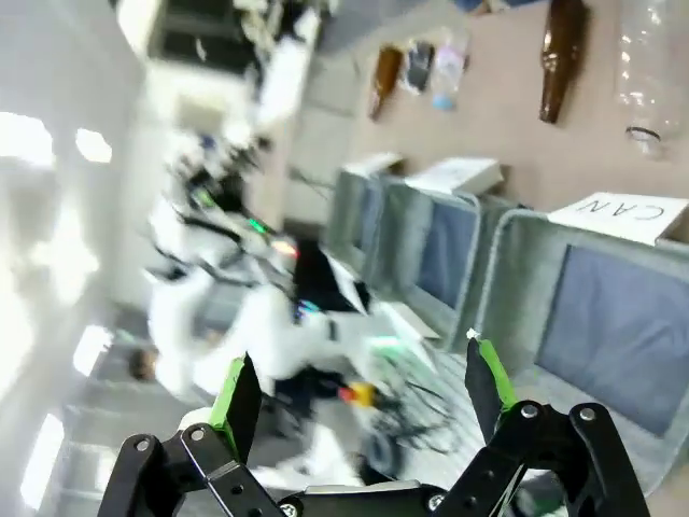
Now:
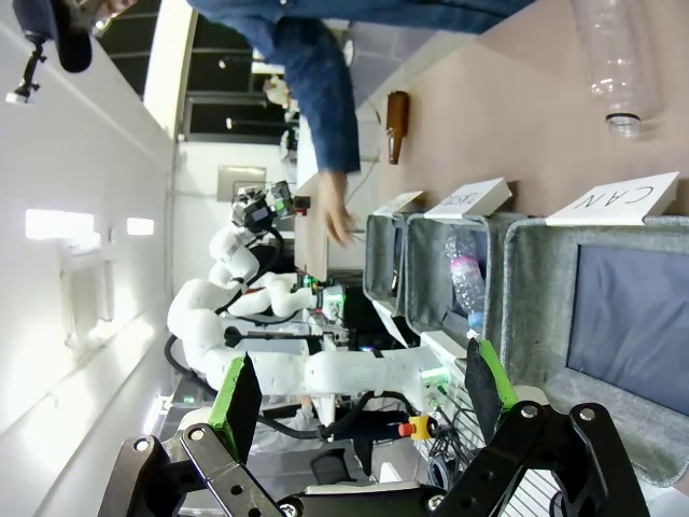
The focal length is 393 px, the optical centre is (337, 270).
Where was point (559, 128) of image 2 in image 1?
[566, 123]
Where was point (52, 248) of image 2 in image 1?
[5, 166]
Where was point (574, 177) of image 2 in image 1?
[573, 175]
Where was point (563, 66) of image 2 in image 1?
[583, 63]
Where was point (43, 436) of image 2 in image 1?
out of view
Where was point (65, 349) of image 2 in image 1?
[7, 274]
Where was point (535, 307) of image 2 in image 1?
[514, 299]
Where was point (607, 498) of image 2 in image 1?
on the gripper
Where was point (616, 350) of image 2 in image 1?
[591, 357]
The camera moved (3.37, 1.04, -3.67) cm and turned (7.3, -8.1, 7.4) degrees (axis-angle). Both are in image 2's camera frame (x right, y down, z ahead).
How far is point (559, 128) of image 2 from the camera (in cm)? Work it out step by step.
Match in image 1: (566, 123)
Lens distortion: too large to triangulate
Depth ≈ 41.8 cm
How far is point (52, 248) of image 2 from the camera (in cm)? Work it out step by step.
Match in image 1: (5, 166)
Lens distortion: too large to triangulate
Depth ≈ 223.1 cm
